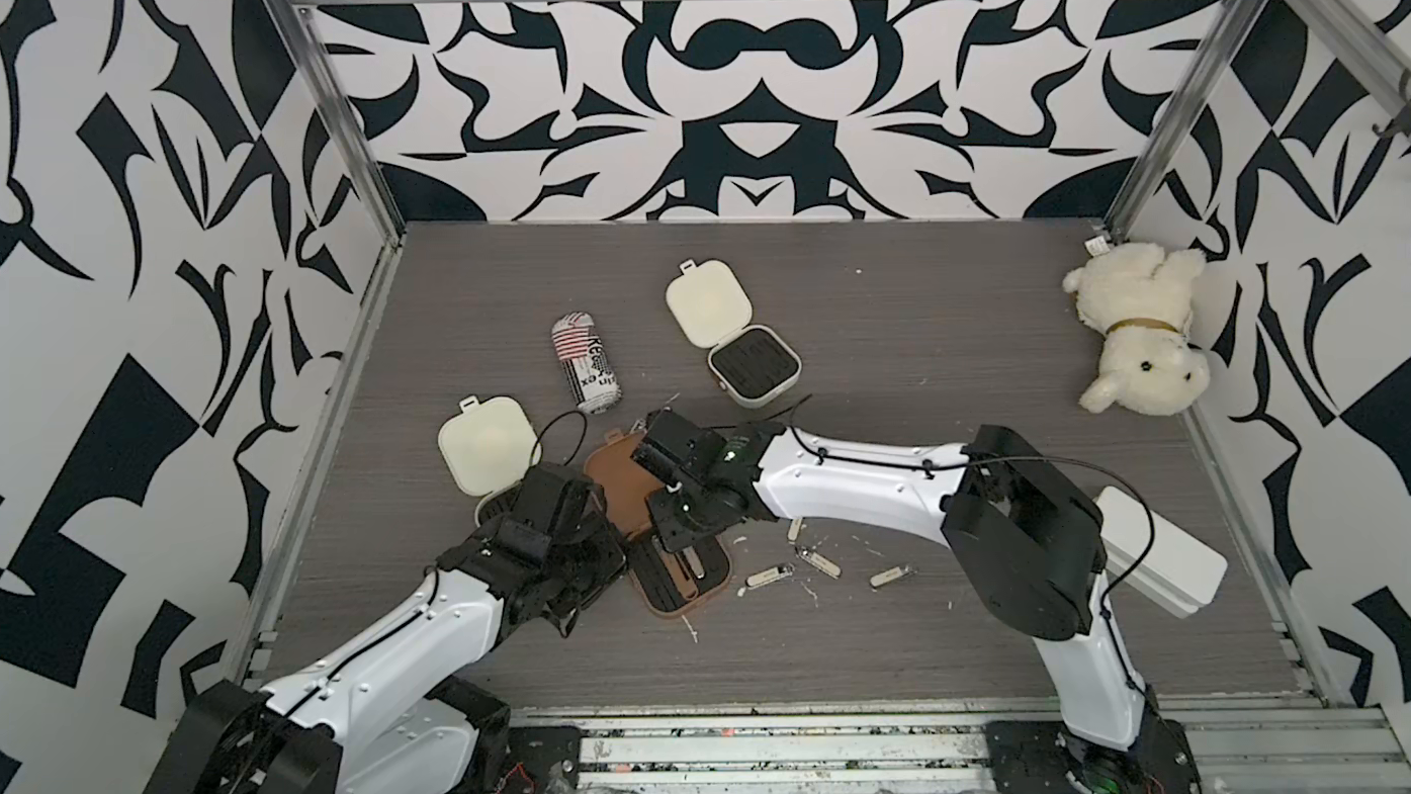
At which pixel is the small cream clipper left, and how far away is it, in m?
(772, 576), 0.877 m
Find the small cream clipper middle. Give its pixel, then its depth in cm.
(832, 567), 88.0 cm
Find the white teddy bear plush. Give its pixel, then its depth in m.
(1140, 296), 1.030 m
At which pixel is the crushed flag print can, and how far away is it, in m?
(596, 382), 1.000 m
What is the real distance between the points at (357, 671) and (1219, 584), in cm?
83.8
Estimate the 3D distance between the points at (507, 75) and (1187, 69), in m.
0.937
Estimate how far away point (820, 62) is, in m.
1.055
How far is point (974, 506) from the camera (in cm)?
50.7
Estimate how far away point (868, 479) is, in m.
0.575
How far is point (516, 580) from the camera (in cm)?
62.3
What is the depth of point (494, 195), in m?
1.230
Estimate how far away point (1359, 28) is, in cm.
79.0
